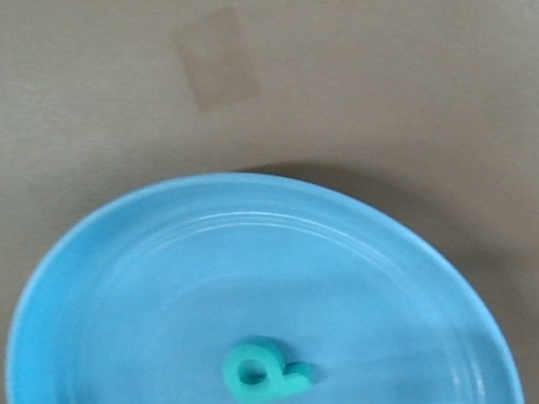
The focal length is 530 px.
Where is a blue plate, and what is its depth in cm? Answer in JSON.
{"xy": [149, 297], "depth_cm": 19.8}
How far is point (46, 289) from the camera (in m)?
0.188
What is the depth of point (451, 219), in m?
0.182
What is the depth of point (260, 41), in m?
0.173
